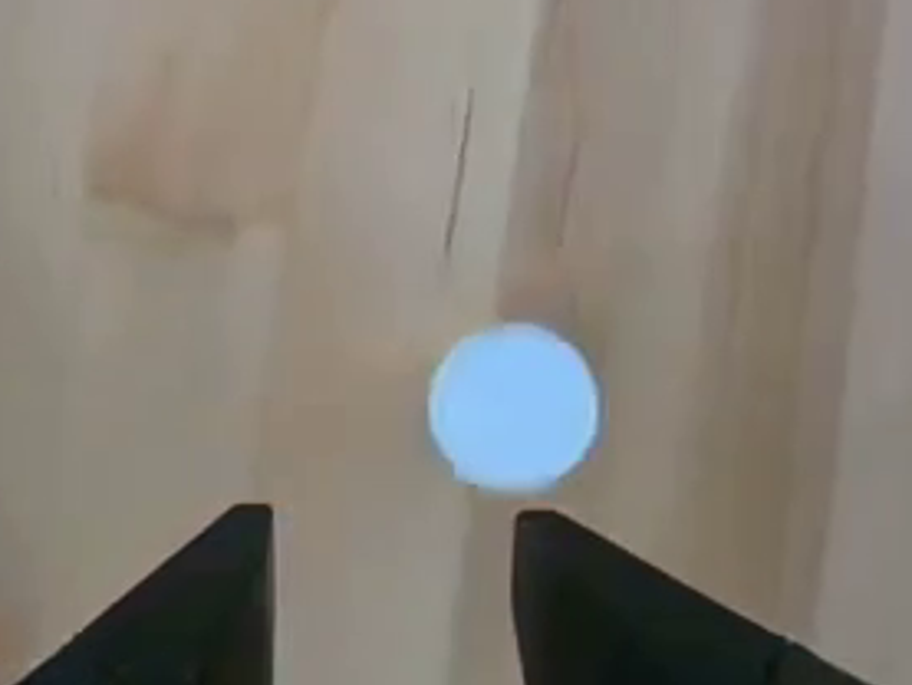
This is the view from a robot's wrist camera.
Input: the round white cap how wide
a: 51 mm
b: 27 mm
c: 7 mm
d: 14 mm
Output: b
